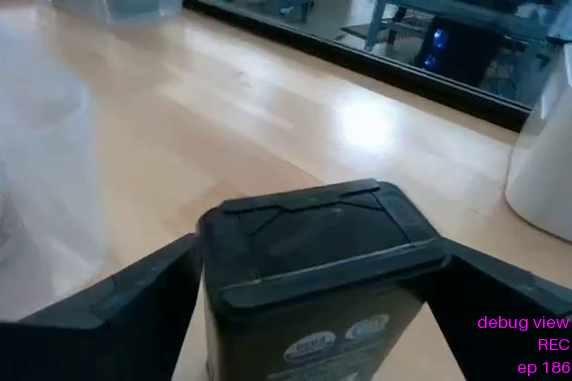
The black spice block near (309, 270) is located 4 cm from the end effector's fingertips.
